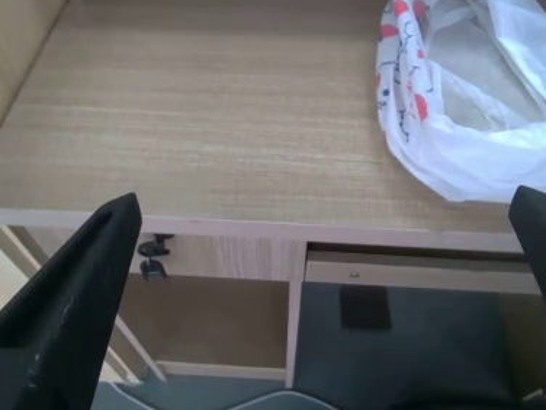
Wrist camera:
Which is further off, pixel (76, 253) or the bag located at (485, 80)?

The bag located at (485, 80)

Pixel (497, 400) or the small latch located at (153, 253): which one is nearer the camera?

The small latch located at (153, 253)

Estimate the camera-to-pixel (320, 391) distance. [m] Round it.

0.98m

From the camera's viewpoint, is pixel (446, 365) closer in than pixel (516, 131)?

No

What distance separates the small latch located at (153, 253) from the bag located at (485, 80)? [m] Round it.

0.39m

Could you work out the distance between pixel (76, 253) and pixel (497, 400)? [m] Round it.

1.08m

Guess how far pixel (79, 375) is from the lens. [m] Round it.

0.09m

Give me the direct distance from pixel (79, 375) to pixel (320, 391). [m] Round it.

0.97m

